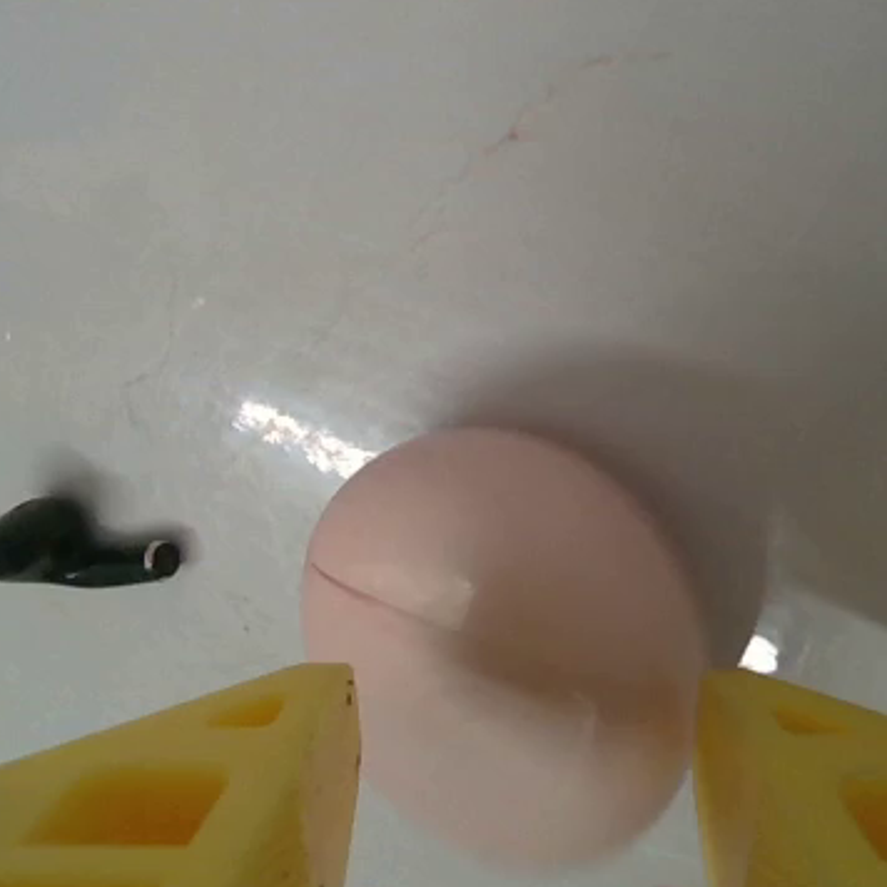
- At what distance from the camera does the pink charging case at (507, 639) appear in inches? Tell me briefly.
- The pink charging case at (507, 639) lies at roughly 3.9 in from the camera.
